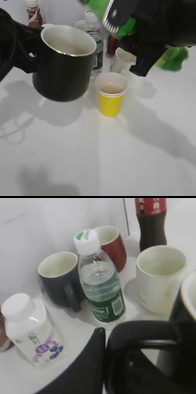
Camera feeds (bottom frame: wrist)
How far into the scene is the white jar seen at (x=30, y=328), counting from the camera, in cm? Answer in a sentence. In camera coordinates, the white jar seen at (x=30, y=328) has a depth of 27.0 centimetres.
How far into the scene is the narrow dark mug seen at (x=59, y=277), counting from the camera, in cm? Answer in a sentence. In camera coordinates, the narrow dark mug seen at (x=59, y=277) has a depth of 35.3 centimetres.
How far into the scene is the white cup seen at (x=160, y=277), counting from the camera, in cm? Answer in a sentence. In camera coordinates, the white cup seen at (x=160, y=277) has a depth of 30.2 centimetres.
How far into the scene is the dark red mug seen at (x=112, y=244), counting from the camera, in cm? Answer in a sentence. In camera coordinates, the dark red mug seen at (x=112, y=244) has a depth of 41.2 centimetres.
